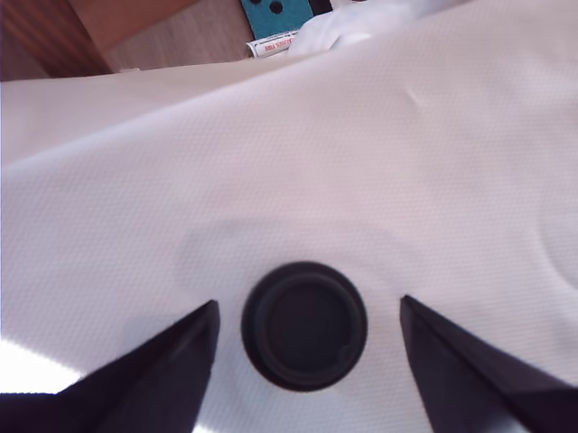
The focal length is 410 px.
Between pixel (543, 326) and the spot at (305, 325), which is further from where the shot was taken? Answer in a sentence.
It's pixel (543, 326).
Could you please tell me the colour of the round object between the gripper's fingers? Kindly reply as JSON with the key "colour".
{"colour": "black"}
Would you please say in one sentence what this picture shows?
A round black object sits on a pale cloth between two dark gripper fingers.
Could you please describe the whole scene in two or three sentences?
A pale, textured cloth covers most of the view, with a round black object resting on it between two blurry dark gripper fingers. Beyond the cloth's edge at the top there is a brown wooden surface, along with part of a teal item with dark holes and some crumpled white material.
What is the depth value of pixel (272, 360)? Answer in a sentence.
It's about 118 mm away.
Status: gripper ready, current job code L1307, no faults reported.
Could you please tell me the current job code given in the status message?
The job code is L1307.
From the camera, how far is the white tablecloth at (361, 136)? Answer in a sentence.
The depth is 164 mm.
